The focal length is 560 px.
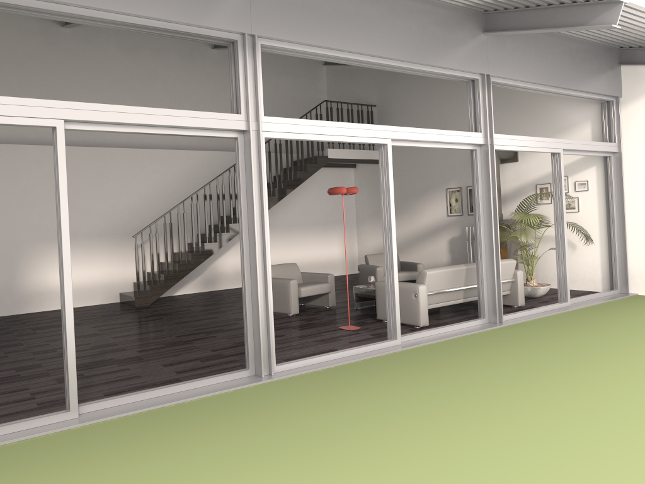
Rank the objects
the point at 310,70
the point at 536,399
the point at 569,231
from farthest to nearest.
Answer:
the point at 310,70 → the point at 569,231 → the point at 536,399

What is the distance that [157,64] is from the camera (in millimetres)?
12428

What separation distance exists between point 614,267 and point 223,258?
7.53 m

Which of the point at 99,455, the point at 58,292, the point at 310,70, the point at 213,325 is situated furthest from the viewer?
the point at 310,70

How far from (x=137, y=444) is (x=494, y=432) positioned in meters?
2.28

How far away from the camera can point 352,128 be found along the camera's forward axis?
18.6 ft

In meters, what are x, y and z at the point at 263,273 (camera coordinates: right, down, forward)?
(-0.53, 0.48, 5.03)

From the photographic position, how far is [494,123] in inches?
420

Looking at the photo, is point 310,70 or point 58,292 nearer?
point 58,292

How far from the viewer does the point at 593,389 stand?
4247 mm

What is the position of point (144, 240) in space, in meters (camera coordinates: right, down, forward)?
(-3.55, 0.40, 11.15)

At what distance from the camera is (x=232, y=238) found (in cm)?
1117

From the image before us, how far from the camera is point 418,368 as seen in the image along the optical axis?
16.6ft

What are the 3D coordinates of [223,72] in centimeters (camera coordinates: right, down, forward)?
(-236, -353, 1335)

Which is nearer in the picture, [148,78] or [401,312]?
[401,312]

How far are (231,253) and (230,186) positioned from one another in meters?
1.77

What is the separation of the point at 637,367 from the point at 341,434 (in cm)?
283

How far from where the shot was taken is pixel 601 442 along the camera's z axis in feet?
10.7

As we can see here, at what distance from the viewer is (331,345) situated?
6.19 metres

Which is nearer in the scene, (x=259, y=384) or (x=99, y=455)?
(x=99, y=455)

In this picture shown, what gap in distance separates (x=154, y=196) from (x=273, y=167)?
2862mm

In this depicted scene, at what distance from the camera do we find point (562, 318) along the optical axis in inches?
277

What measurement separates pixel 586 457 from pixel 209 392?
281 cm
